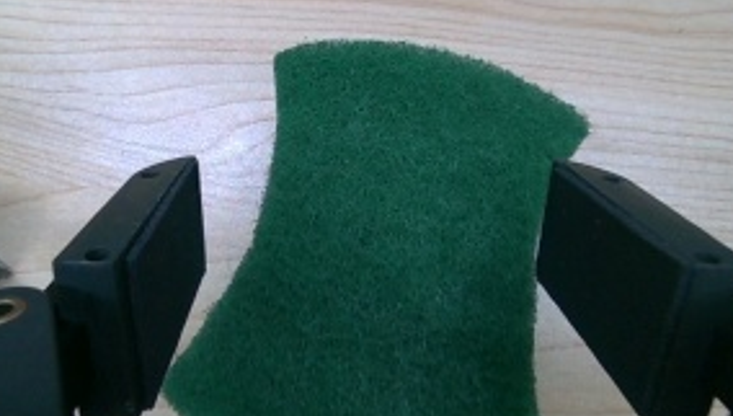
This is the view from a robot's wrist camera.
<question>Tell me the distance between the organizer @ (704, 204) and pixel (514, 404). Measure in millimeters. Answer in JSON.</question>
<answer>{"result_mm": null}</answer>
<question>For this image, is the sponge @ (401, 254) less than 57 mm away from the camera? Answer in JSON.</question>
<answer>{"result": false}</answer>
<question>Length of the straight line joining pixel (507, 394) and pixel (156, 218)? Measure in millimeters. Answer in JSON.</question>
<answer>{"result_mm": 72}</answer>
